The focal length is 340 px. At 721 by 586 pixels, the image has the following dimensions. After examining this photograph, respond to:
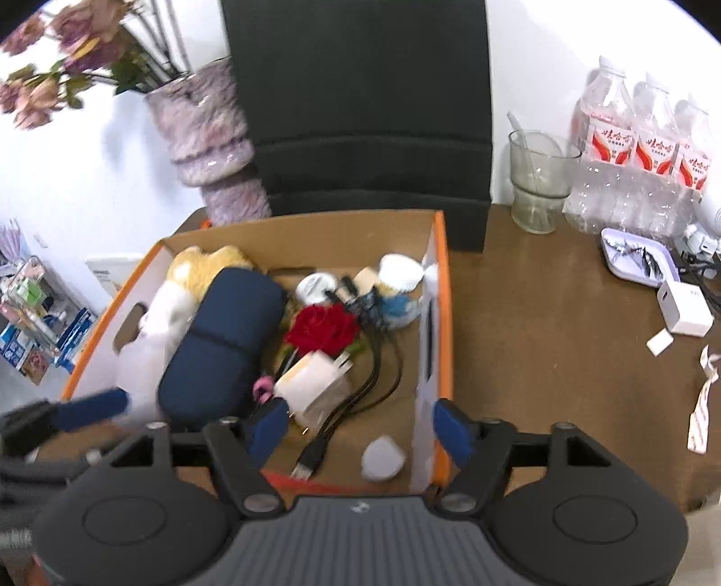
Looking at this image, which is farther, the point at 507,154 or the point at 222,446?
the point at 507,154

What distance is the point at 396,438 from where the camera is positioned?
0.231 meters

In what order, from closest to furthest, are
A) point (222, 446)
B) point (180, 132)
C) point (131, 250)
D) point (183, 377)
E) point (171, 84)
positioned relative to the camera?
point (222, 446) → point (183, 377) → point (171, 84) → point (180, 132) → point (131, 250)

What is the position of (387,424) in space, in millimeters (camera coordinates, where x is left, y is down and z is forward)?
(-18, 74, 239)

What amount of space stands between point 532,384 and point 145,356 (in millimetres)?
338

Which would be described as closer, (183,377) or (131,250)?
(183,377)

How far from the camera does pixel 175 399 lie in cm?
21.7

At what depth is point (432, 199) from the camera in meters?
0.313

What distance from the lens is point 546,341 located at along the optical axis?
26.2 centimetres

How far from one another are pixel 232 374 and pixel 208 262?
0.482ft

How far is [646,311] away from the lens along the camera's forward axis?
0.258 metres

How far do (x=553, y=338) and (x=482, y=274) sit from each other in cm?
9.8

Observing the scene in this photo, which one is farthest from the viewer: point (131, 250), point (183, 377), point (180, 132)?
point (131, 250)

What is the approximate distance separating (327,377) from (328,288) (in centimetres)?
11.5

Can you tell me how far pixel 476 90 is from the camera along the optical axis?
210 mm

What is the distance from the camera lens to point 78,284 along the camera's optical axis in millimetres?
1059

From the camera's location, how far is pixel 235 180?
14.96 inches

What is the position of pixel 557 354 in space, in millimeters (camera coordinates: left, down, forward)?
(-167, 26, 253)

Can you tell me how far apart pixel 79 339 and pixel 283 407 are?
166.0cm

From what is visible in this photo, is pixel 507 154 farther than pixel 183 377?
Yes

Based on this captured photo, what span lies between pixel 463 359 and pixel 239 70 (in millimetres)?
351

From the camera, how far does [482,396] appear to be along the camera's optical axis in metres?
0.243

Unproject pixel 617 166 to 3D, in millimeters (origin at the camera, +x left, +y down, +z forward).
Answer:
(-279, -173, 257)
